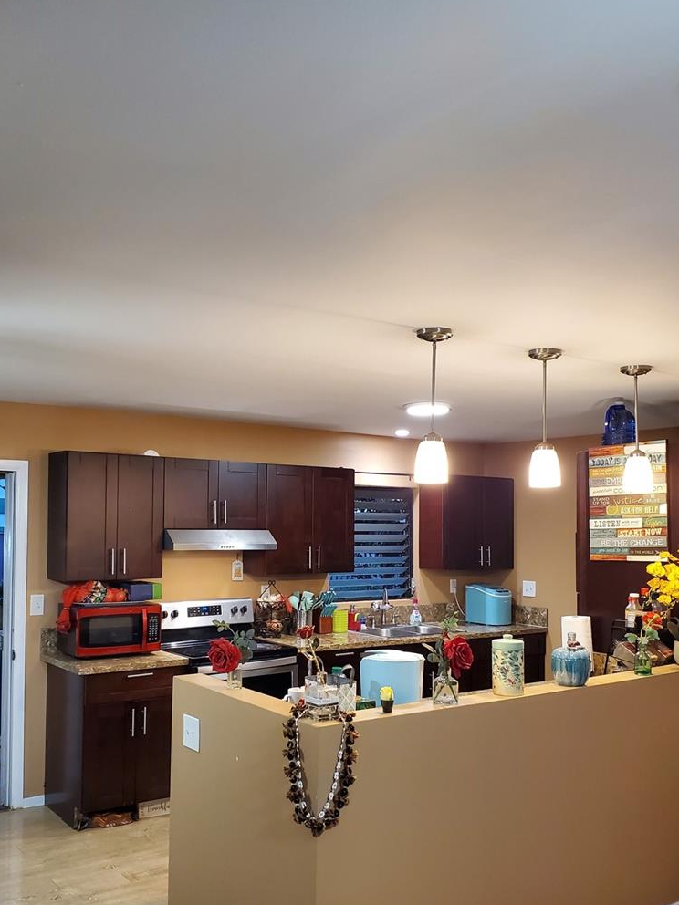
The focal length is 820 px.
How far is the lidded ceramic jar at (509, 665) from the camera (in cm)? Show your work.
Endpoints: (507, 634), (508, 697)
Real size ≈ 23.8 cm
Size in the image = sqrt((508 - 507)^2 + (697 - 634)^2) = 63 px
Distance = focal length * real size / size in the image = 820 * 23.8 / 63 = 309.8 cm
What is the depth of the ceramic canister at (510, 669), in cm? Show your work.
Endpoints: (507, 634), (508, 697)
Real size ≈ 23.9 cm
Size in the image = sqrt((508 - 507)^2 + (697 - 634)^2) = 63 px
Distance = focal length * real size / size in the image = 820 * 23.9 / 63 = 311.1 cm
